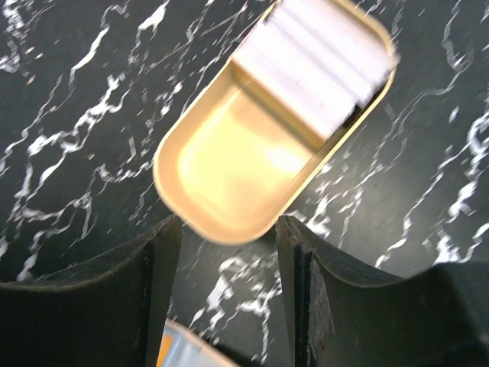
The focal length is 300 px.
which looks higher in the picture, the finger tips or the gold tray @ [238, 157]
The gold tray @ [238, 157] is higher in the picture.

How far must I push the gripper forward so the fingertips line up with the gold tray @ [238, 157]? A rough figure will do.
About 10 cm, forward only.

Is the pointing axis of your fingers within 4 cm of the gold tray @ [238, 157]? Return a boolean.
false

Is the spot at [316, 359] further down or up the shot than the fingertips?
In the shot, the spot at [316, 359] appears further down.

